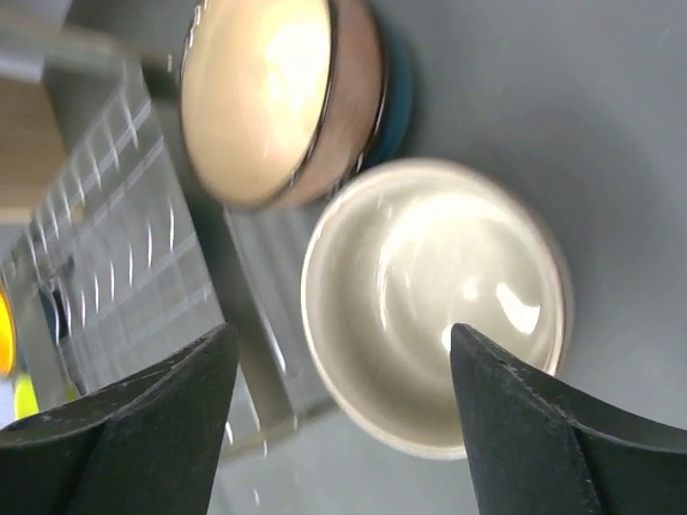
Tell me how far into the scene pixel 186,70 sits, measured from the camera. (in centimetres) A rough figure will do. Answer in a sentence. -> The camera is separated from pixel 186,70 by 27 cm.
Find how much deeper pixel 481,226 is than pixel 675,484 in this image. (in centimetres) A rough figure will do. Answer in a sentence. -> How much farther pixel 481,226 is than pixel 675,484 from the camera: 21 cm.
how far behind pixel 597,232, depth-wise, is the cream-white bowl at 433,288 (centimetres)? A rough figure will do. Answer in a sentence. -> From the viewpoint, the cream-white bowl at 433,288 is farther than pixel 597,232 by approximately 6 cm.
